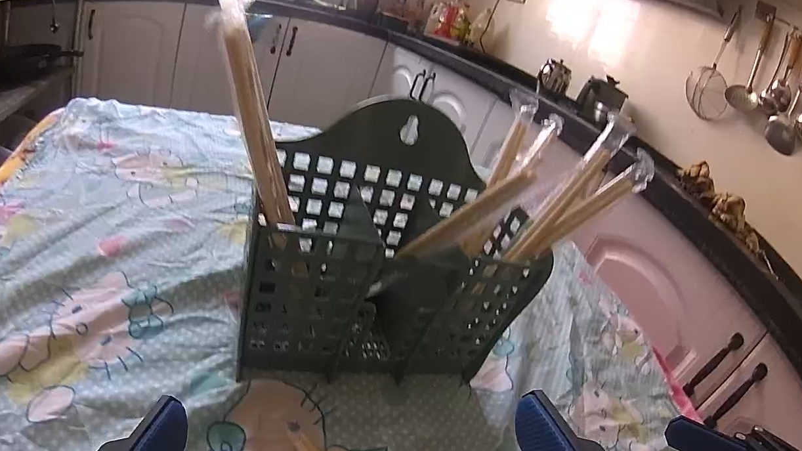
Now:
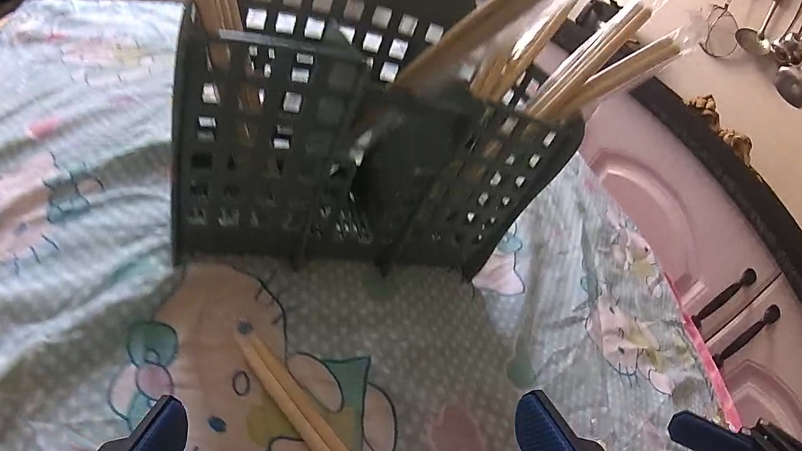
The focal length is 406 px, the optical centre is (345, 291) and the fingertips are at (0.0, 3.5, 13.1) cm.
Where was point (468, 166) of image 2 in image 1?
[460, 302]
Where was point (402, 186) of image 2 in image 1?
[411, 319]
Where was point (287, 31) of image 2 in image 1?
[320, 192]
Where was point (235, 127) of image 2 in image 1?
[288, 286]
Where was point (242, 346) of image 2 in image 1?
[293, 440]
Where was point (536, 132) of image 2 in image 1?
[512, 272]
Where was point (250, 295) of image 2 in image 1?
[297, 402]
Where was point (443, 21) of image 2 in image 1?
[442, 177]
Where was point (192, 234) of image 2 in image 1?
[252, 356]
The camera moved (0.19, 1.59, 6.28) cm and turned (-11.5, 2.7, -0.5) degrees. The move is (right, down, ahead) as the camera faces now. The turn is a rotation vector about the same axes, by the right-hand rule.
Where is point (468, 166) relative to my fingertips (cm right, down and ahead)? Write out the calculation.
Same point in image 1: (460, 302)
Lens distortion: too large to triangulate
Estimated depth ≈ 16.8 cm
Right of the camera ≈ 5.4 cm
Down from the camera ≈ -5.5 cm
Offset = (right, down, depth) − fingertips = (5.4, -5.5, 16.8) − (0.0, 3.5, 13.1) = (5.4, -9.0, 3.7) cm
Between the fingers? no
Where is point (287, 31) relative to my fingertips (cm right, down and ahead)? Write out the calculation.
Same point in image 1: (320, 192)
Lens distortion: too large to triangulate
Estimated depth ≈ 16.3 cm
Right of the camera ≈ -2.8 cm
Down from the camera ≈ -12.4 cm
Offset = (right, down, depth) − fingertips = (-2.8, -12.4, 16.3) − (0.0, 3.5, 13.1) = (-2.8, -15.9, 3.2) cm
Between the fingers? no
